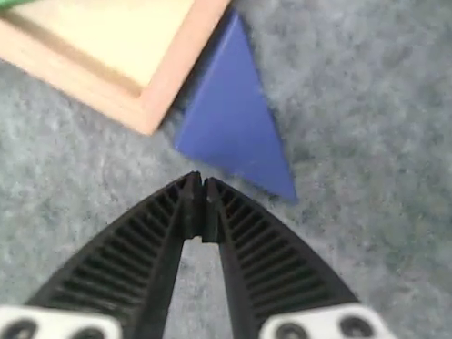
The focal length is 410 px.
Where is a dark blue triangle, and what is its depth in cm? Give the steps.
Pixel: (232, 118)
Edge pixels: (175, 133), (267, 104)
Apparent size = √((267 − 175)² + (133 − 104)²) = 96 px
Actual size ≈ 3.3 cm
Distance from the camera = focal length × actual size / apparent size = 410 × 3.3 / 96 = 14.1 cm
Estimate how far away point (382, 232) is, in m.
0.155
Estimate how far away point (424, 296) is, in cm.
16.0
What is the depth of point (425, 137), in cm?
14.9
